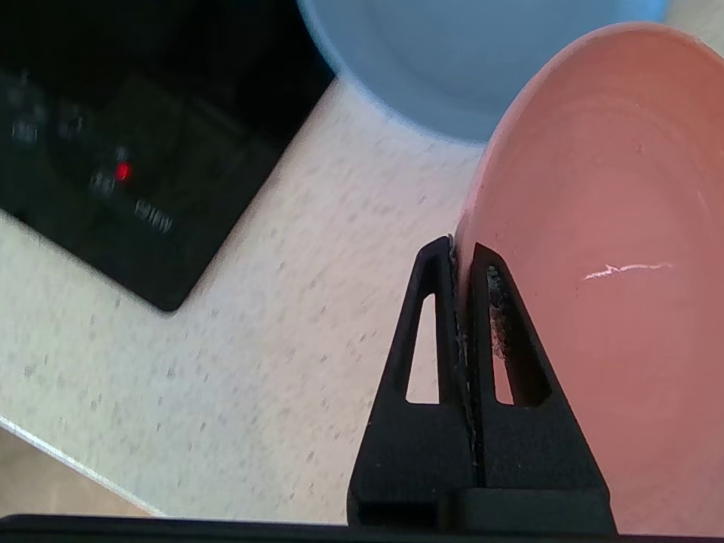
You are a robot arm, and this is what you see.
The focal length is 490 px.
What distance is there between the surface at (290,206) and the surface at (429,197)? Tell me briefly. Best guess: 3.2 in.
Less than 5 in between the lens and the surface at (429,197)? No
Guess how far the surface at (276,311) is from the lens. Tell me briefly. Roughly 11.5 in from the viewpoint.
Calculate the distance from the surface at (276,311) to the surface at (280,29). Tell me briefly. Close to 6.4 in.
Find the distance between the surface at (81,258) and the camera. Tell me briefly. Around 11.4 in.
